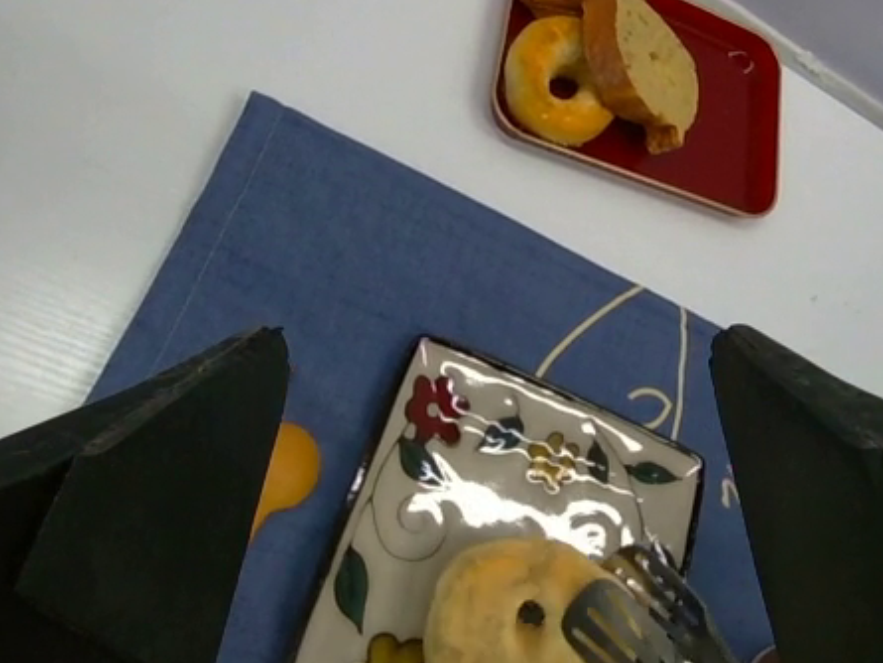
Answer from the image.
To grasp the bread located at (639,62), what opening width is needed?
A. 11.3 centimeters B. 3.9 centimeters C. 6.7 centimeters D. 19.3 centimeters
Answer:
A. 11.3 centimeters
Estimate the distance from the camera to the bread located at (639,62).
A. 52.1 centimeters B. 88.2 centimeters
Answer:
A. 52.1 centimeters
